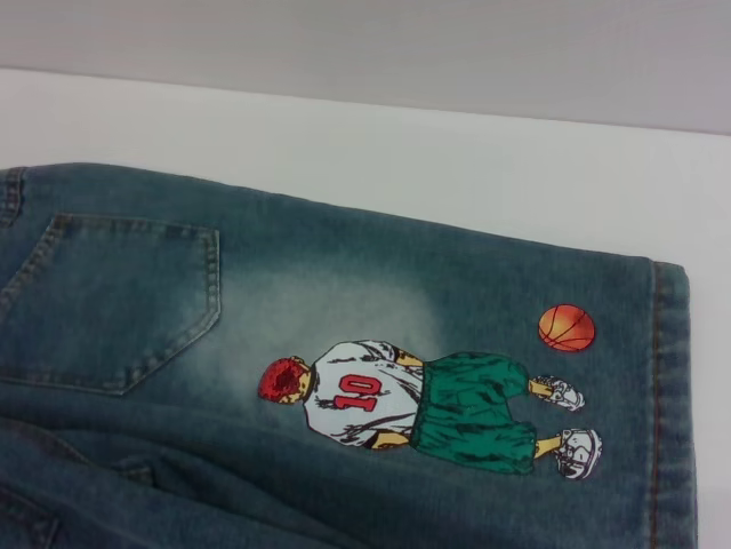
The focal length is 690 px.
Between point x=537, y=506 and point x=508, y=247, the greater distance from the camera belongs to point x=508, y=247.
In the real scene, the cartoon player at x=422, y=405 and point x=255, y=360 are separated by 91 mm, point to point.
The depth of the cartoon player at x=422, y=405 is 336 mm.
